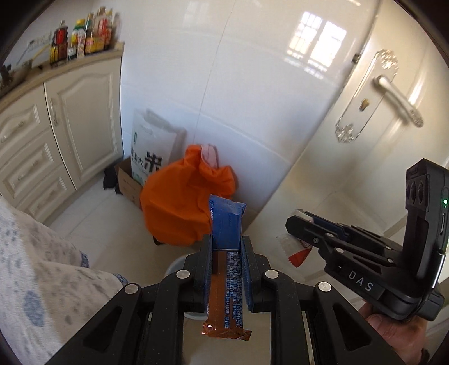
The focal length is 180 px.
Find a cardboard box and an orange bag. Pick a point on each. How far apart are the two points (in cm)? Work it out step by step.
Cardboard box: at (128, 182), depth ≈ 88.2 cm
Orange bag: at (179, 207), depth ≈ 59.7 cm
Difference across the image ≈ 40.8 cm
Depth difference = 88.2 − 59.7 = 28.5 cm
Total distance = √(difference across the image² + depth difference²) = √(40.8² + 28.5²) = 49.8 cm
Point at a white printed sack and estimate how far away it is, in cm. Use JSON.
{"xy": [149, 151], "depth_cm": 70.1}
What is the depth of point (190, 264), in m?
0.088
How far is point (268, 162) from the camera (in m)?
0.608
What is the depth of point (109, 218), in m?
0.827
